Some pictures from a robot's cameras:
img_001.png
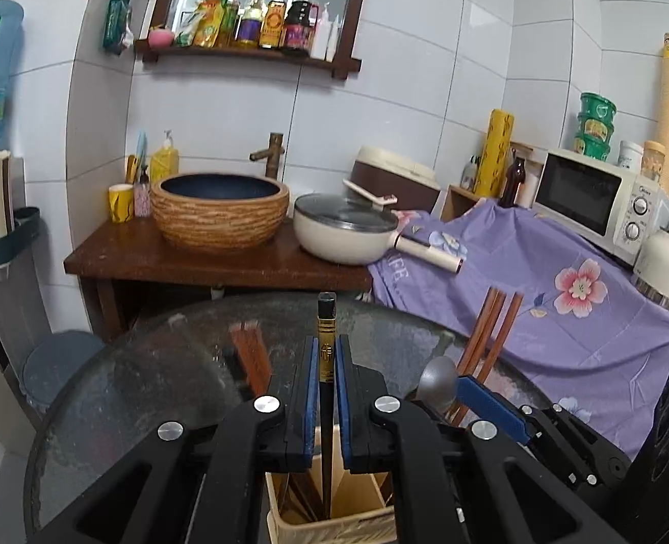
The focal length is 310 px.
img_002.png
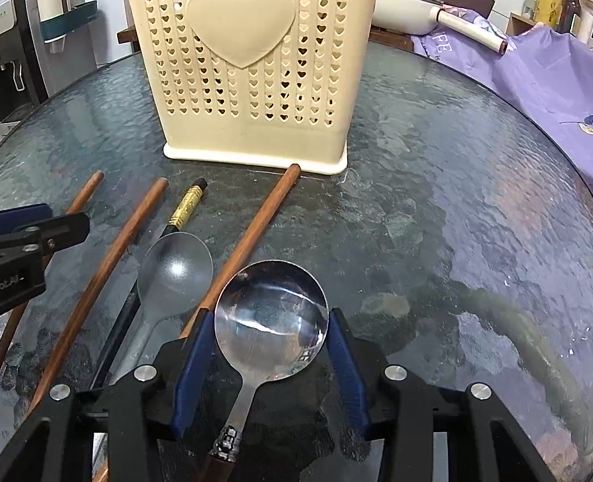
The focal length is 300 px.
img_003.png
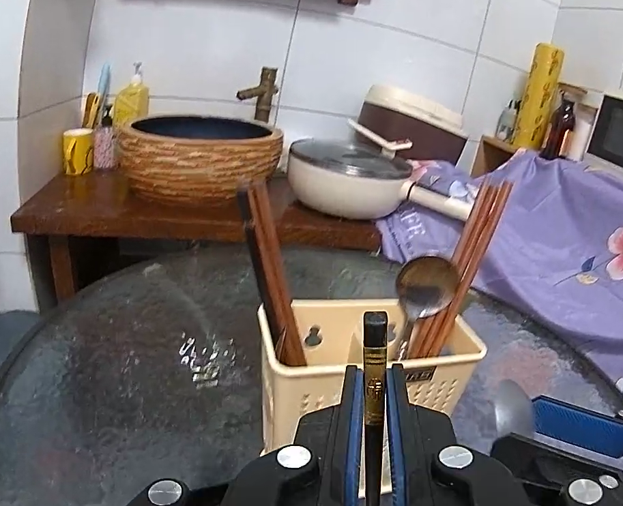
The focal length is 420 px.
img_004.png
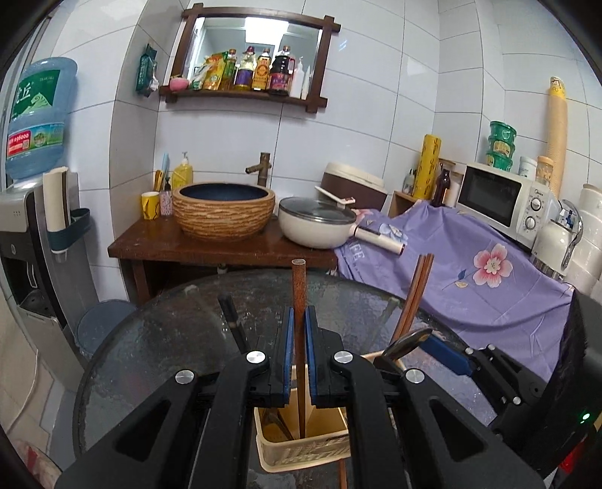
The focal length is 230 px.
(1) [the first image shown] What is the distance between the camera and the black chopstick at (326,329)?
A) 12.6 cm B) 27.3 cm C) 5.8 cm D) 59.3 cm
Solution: A
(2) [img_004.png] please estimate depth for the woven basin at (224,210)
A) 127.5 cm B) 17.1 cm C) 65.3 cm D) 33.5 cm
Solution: C
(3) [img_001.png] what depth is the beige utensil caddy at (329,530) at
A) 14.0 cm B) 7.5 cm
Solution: A
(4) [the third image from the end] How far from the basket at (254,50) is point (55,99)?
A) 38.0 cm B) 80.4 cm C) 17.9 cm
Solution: A
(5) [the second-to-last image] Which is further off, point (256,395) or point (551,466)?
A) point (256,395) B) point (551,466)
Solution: A
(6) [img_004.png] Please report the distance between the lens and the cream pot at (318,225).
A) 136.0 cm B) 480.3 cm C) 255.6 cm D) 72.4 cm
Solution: D
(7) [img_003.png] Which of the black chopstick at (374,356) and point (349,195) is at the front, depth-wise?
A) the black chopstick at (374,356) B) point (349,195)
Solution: A
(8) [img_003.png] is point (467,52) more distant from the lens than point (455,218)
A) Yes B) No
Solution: A
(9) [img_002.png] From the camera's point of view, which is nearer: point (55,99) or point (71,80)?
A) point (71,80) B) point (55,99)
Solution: B
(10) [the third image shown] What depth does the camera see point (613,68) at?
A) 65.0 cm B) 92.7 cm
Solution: B
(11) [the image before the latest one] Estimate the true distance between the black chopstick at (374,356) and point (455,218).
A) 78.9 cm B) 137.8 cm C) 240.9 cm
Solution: A
